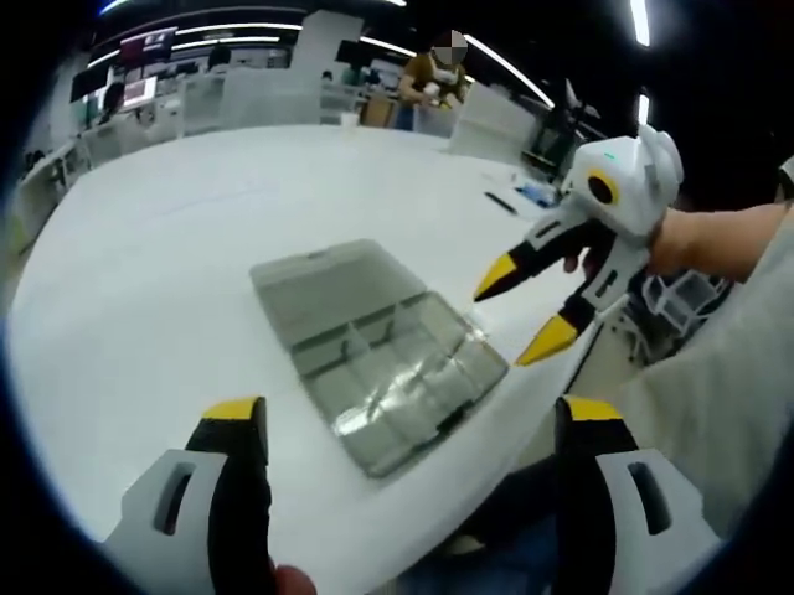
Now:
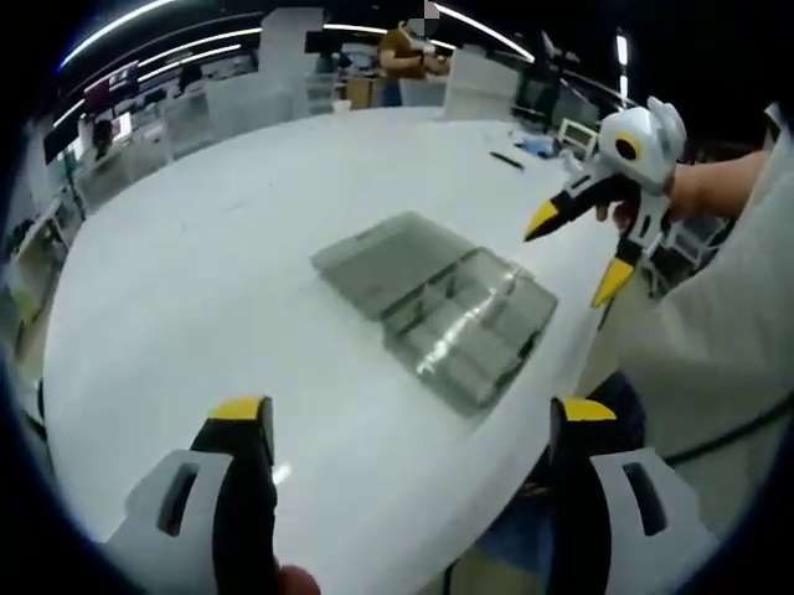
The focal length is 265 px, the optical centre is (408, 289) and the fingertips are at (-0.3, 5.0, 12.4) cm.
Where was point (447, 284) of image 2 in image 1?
[385, 326]
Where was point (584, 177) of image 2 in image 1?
[553, 224]
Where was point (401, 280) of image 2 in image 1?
[334, 312]
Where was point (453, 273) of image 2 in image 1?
[392, 315]
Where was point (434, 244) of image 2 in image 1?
[386, 280]
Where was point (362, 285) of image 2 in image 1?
[295, 310]
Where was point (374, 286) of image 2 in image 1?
[304, 313]
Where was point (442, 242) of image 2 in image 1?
[394, 278]
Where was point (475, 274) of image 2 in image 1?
[420, 321]
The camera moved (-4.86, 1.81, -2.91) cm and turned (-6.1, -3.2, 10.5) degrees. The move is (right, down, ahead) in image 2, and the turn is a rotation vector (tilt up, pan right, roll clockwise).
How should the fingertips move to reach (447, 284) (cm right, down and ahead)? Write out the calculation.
Same point in image 1: (385, 326)
Lens distortion: small
Without the rotation = (385, 326) rotated by (6.1, 3.2, -10.5) degrees = (404, 300)
Disparity in x = 404 - 447 = -43 px
Pixels from centre = 404 - 408 = -4 px
Depth = (focal length * move right - pixels from centre * move ahead) / disparity = (265 * (-4.86) - (-4) * (-2.91)) / (-43) = (-1287.9 - 11.64) / (-43) = -1299.54 / (-43) = 30.2 cm
Right of the camera = (x - centre x) * depth / focal length = (447 - 408) * 30.2 / 265 = 4.4 cm
Down from the camera = (y - centre y) * depth / focal length = (284 - 289) * 30.2 / 265 = -0.6 cm
From the fingertips = (right, down, depth) - fingertips = (4.4, -0.6, 30.2) - (-0.3, 5.0, 12.4) = (4.7, -5.6, 17.8) cm
Between the fingers? no
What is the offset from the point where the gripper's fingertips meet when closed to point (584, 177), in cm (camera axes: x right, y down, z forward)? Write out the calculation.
Same point in image 1: (553, 224)
Lens distortion: too large to triangulate
Depth: about 20.7 cm
Right of the camera: about 17.9 cm
Down from the camera: about -11.4 cm
From the fingertips = (right, down, depth) - fingertips = (17.9, -11.4, 20.7) - (-0.3, 5.0, 12.4) = (18.2, -16.4, 8.3) cm
Between the fingers? no
